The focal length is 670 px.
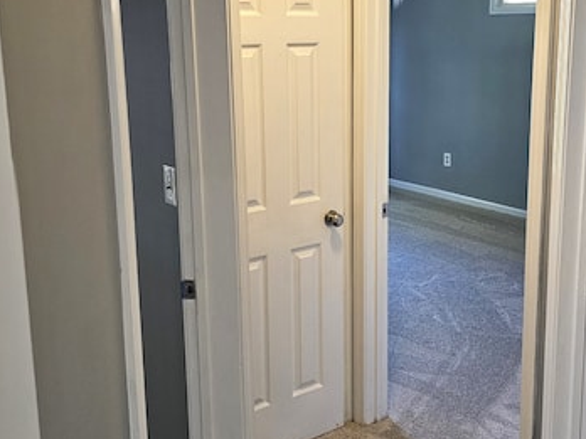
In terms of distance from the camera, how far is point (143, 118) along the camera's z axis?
2079mm

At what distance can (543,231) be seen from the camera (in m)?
2.03

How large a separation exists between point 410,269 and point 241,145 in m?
2.83

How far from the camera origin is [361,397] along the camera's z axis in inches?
113

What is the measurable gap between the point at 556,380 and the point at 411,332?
5.49 ft

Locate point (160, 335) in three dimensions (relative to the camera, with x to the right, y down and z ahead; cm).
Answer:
(-42, 37, 224)

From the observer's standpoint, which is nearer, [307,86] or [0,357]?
[0,357]

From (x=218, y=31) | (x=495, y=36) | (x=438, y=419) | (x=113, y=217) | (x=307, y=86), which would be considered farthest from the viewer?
(x=495, y=36)

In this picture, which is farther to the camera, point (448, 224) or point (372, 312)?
point (448, 224)

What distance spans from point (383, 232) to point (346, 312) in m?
0.36

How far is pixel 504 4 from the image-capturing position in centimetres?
522

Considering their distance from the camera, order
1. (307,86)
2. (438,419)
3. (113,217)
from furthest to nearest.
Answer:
(438,419), (307,86), (113,217)

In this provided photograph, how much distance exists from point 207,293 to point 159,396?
1.77 ft

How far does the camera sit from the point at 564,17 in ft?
5.74

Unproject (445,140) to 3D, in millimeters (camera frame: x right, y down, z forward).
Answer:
(1391, -721, 6014)

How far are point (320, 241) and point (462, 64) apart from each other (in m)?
3.63

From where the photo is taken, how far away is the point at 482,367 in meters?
3.28

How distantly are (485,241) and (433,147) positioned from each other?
138 cm

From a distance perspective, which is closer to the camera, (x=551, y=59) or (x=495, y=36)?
(x=551, y=59)

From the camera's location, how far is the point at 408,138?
21.0ft

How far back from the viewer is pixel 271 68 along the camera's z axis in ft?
7.74

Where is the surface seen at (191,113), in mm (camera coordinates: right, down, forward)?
(-279, -294, 1865)

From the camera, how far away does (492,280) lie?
433cm
